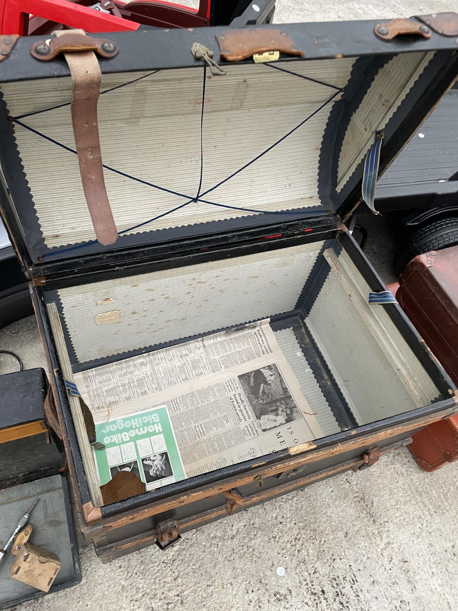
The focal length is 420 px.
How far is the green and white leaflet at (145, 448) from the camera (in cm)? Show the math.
Opposite edges: (96, 466), (177, 445)
True span: about 23.7 cm
Span in the image = sqrt((177 - 96)^2 + (466 - 445)^2) = 84 px
Distance from the camera = focal length * true span / span in the image = 420 * 23.7 / 84 = 118.5 cm
